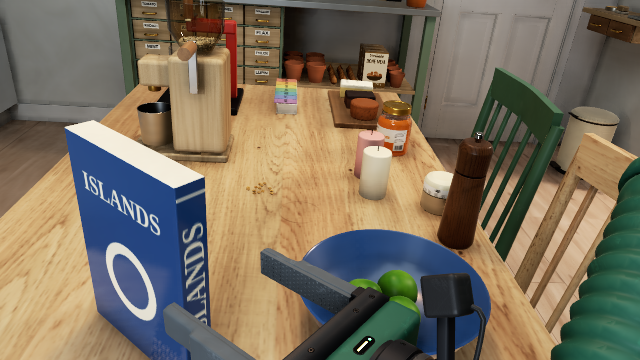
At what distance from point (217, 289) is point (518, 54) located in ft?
9.493

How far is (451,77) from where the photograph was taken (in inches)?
119.78

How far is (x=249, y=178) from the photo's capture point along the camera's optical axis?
889 millimetres

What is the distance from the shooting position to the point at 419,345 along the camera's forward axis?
542mm

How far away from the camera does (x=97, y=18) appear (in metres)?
2.760

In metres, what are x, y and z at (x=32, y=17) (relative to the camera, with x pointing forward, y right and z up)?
(2.741, -1.638, 0.926)

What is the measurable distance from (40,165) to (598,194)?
9.785ft

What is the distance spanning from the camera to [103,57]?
2.861 meters

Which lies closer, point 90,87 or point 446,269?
point 446,269

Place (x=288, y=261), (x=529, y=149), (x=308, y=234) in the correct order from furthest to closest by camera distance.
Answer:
(x=529, y=149) → (x=308, y=234) → (x=288, y=261)

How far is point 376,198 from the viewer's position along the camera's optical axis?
844mm

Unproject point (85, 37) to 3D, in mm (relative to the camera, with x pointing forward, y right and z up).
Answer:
(2804, -1367, 831)

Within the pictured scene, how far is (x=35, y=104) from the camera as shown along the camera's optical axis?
9.702 ft

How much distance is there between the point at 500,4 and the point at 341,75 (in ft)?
3.681

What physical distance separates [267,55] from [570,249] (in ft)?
5.492

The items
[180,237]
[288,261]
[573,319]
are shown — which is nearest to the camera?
[573,319]

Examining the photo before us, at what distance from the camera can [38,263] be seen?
0.631 meters

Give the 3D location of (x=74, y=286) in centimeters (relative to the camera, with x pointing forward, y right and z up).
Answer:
(59.6, -30.4, -13.2)

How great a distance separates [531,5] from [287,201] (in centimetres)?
264.7

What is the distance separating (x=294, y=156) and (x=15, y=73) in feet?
8.710

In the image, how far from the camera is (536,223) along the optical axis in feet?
7.592

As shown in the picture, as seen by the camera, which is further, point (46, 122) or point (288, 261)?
point (46, 122)
